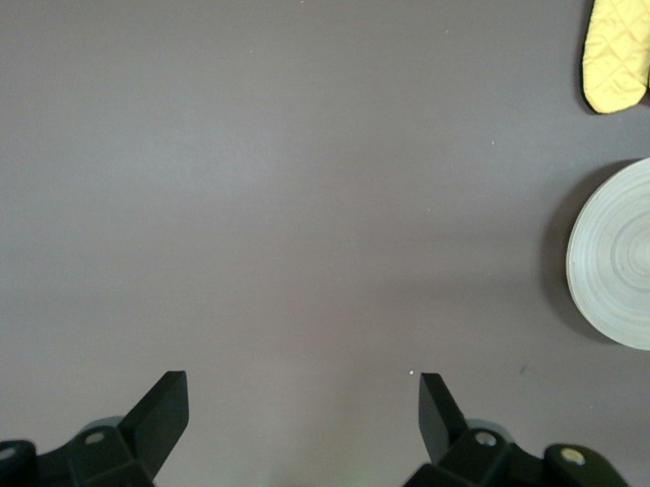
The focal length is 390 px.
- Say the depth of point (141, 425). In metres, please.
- Roughly 0.115 metres.
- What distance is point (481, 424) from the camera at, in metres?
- Roughly 0.673 metres.
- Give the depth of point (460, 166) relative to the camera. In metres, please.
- Roughly 0.613 metres.
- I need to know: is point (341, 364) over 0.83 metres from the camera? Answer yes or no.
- No.
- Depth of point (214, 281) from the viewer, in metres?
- Roughly 0.644 metres.
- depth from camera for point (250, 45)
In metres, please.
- Roughly 0.591 metres.
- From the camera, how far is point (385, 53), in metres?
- Roughly 0.590 metres.
